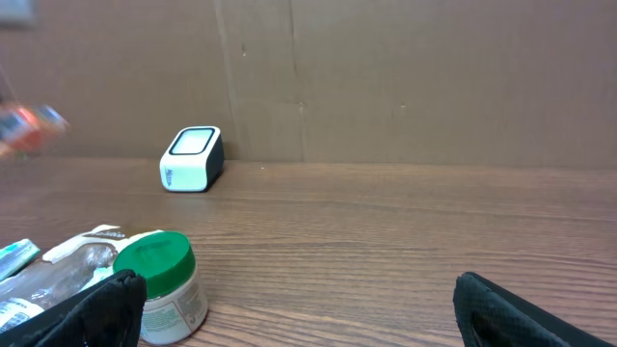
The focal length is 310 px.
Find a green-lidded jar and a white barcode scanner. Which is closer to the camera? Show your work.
Green-lidded jar: pixel (159, 256), depth ≈ 27.5 cm
White barcode scanner: pixel (194, 157), depth ≈ 55.2 cm
Depths: 27.5 < 55.2
Closer to the camera: green-lidded jar
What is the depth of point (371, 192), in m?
0.52
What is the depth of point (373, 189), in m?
0.53
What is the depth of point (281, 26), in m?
0.56
